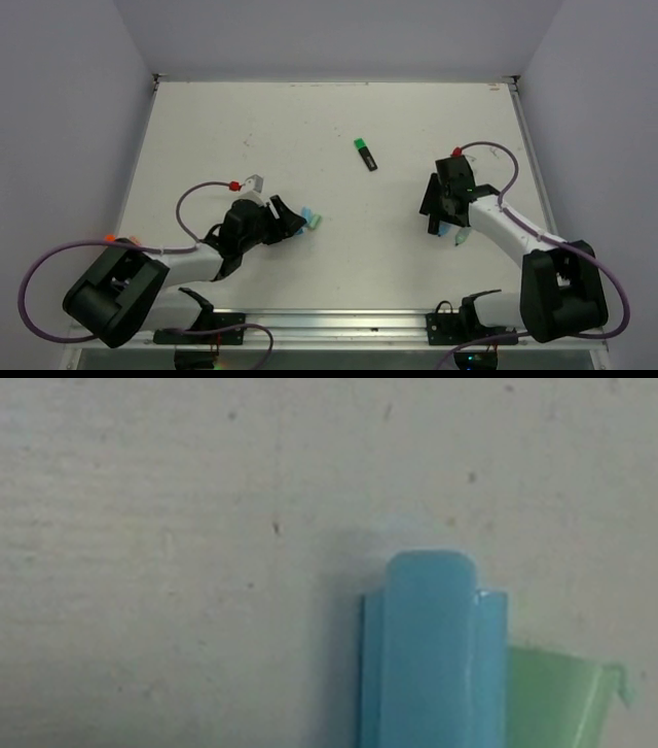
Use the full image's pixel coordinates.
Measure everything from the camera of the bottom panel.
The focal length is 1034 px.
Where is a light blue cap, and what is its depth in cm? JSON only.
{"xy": [432, 683], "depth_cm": 16.1}
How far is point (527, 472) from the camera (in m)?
0.200
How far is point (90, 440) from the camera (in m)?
0.142
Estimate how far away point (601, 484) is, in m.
0.215
